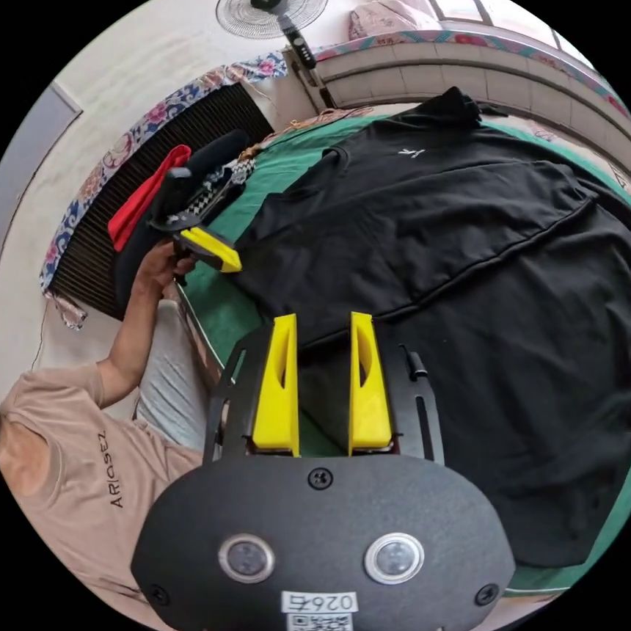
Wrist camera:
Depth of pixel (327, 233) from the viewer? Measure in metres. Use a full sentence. The distance between the lens and pixel (327, 233) is 0.348 metres.
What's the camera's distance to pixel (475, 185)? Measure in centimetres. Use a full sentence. From the lens, pixel (475, 185) is about 25.3 centimetres away.
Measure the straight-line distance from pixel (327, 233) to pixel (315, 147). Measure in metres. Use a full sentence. Taking depth into account, pixel (327, 233) and pixel (315, 147) are 0.560 metres apart.
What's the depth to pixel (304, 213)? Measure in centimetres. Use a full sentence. Pixel (304, 213) lies at roughly 40.8 centimetres from the camera.
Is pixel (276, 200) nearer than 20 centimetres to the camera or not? No.
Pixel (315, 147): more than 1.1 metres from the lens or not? No.
